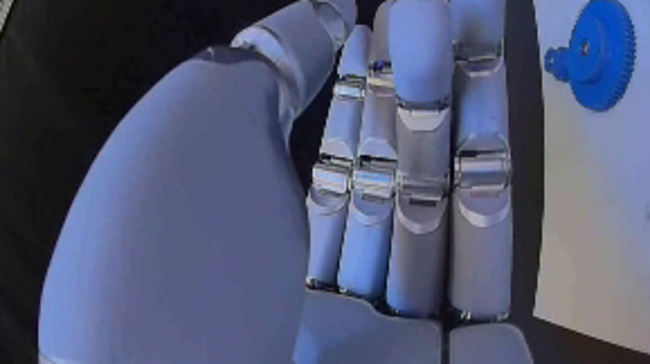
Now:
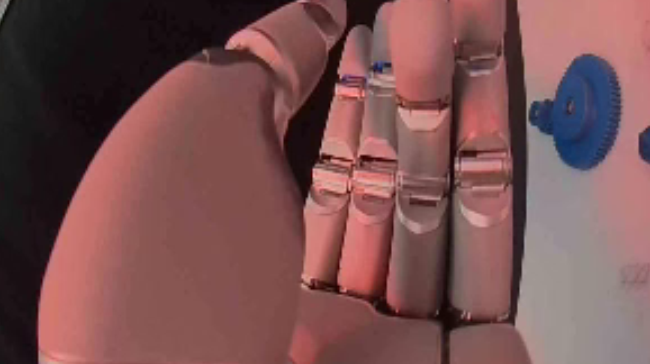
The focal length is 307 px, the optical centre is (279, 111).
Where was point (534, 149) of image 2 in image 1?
[550, 96]
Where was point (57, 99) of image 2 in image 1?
[66, 92]
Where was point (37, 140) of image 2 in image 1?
[48, 134]
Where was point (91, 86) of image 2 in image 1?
[100, 75]
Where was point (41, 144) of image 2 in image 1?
[52, 138]
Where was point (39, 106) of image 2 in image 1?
[49, 100]
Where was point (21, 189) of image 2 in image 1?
[34, 184]
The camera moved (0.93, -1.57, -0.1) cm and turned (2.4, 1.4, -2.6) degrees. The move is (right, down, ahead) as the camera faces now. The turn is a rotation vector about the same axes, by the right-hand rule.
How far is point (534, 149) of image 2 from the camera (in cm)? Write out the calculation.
Same point in image 1: (550, 96)
Lens distortion: too large to triangulate
Depth by eye ≈ 21.8 cm
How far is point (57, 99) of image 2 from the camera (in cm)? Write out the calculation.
Same point in image 1: (66, 92)
Lens distortion: too large to triangulate
Depth by eye ≈ 80.0 cm
